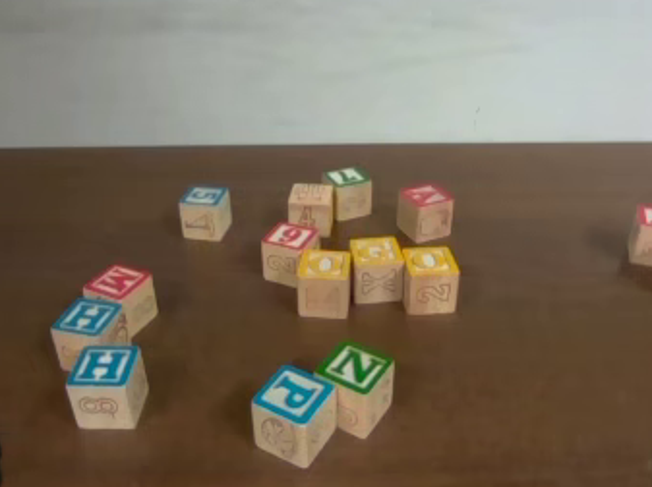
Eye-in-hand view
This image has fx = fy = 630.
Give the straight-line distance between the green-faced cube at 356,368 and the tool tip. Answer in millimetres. 218mm
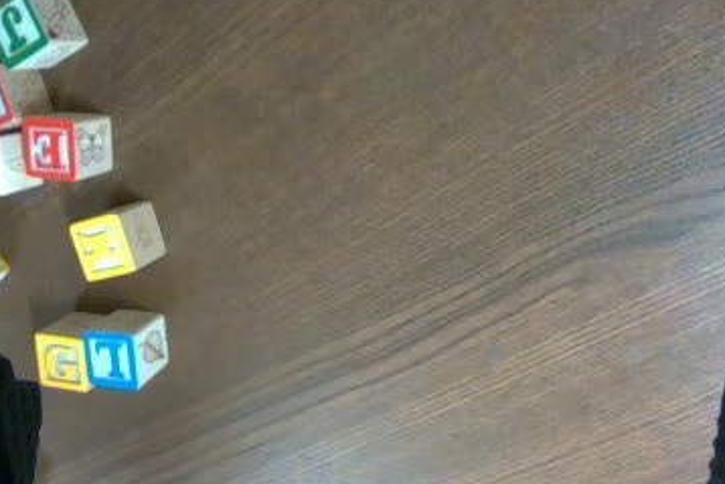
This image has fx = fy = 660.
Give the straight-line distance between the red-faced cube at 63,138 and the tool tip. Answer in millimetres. 268mm
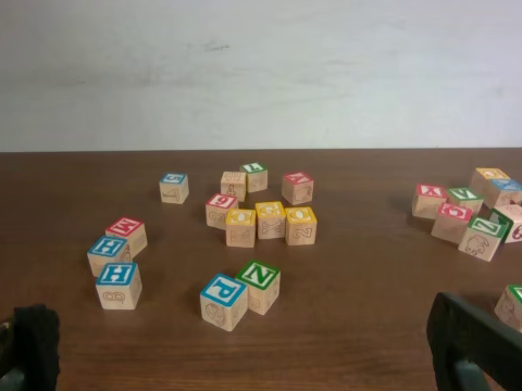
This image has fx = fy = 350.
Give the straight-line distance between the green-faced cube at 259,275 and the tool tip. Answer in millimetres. 218mm
